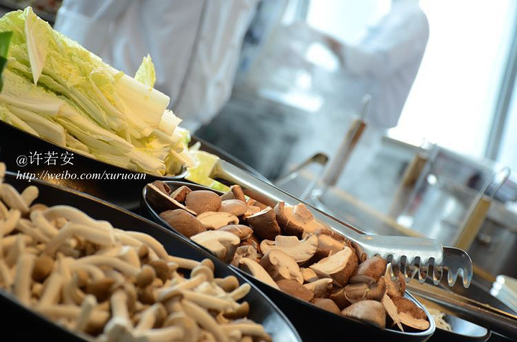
the mushroom stem at 82,233–the metal serving utensil at 370,244 distance - 0.26 m.
the sliced shiitake mushroom at 292,247 depth - 0.69 m.
the white beech mushroom at 24,277 ↔ the sliced shiitake mushroom at 292,247 distance - 0.24 m.
